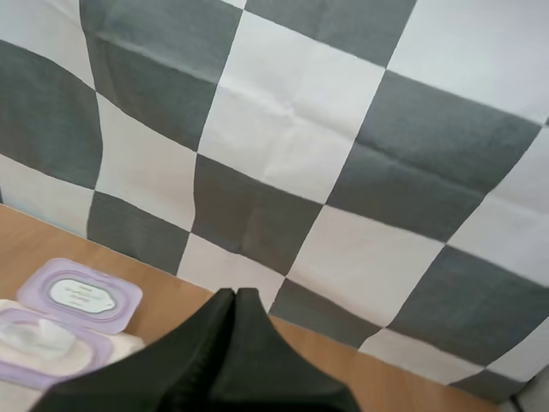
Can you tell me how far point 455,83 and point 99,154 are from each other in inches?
17.46

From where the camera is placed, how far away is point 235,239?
47.9 centimetres

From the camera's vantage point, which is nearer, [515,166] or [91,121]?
[515,166]

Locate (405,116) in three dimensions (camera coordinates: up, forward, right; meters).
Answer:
(0.096, 0.340, 0.132)

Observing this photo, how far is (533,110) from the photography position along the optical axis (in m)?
0.317

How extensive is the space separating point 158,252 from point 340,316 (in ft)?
0.977

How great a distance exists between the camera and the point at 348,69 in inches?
13.35

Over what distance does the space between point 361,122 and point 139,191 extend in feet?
1.050

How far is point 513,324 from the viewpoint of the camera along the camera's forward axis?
16.94 inches

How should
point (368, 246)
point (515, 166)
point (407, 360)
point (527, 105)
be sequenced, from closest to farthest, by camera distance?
point (527, 105) < point (515, 166) < point (368, 246) < point (407, 360)

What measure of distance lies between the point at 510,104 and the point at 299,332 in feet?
1.351

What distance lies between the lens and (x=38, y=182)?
497 millimetres

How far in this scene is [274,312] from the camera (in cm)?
53.4

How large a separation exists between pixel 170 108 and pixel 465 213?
1.169 feet

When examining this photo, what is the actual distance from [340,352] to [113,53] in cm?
51.6

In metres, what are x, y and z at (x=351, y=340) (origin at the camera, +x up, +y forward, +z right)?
(-0.209, 0.529, 0.119)

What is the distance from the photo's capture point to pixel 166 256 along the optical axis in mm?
521

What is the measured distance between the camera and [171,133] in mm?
393

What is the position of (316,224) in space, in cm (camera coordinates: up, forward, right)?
(-1.8, 40.9, 4.8)

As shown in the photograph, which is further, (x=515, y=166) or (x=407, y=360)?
(x=407, y=360)

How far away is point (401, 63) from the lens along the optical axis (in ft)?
1.081

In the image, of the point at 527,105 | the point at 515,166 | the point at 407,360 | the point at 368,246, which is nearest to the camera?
the point at 527,105

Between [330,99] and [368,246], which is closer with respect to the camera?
[330,99]
